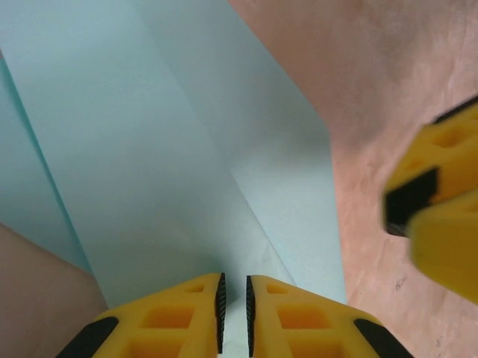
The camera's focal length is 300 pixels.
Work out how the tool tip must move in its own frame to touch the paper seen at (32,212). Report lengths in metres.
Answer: 0.049 m left, 0.035 m up and 0.011 m back
